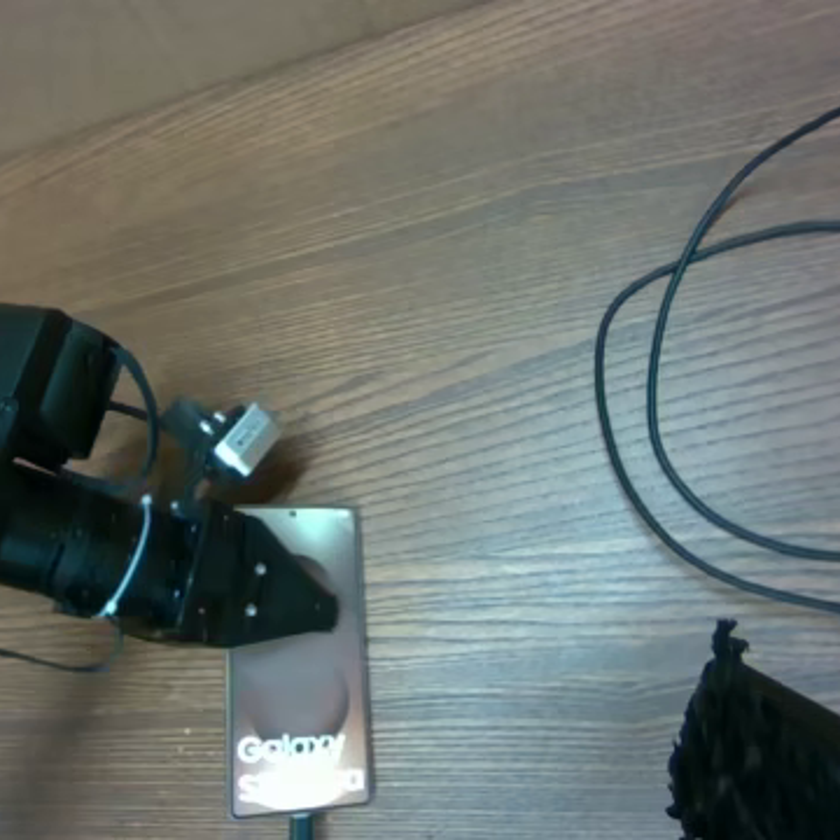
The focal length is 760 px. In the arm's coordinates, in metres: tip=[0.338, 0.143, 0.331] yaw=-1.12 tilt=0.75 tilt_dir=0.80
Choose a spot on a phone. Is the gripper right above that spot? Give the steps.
Phone: at (299, 677)
Going straight down, the gripper lands at: (519, 639)
Offset right in the image ≈ -0.126 m
Offset up in the image ≈ -0.022 m
Image right, in the arm's axes = (cos(yaw), sin(yaw)) = (cos(-1.12), sin(-1.12)) = (0.436, -0.900)
Image up, in the arm's axes = (-sin(yaw), cos(yaw)) = (0.900, 0.436)
Move = offset right · image right + offset up · image up = -0.126 · (0.436, -0.900) + (-0.022) · (0.900, 0.436) = (-0.075, 0.104) m
New position = tip + move = (0.338, 0.143) + (-0.075, 0.104) = (0.263, 0.247) m
Length of the move = √((-0.075)² + 0.104²) = 0.128 m
Lined up (within 0.02 m)? 0.128 ≥ 0.02, so no
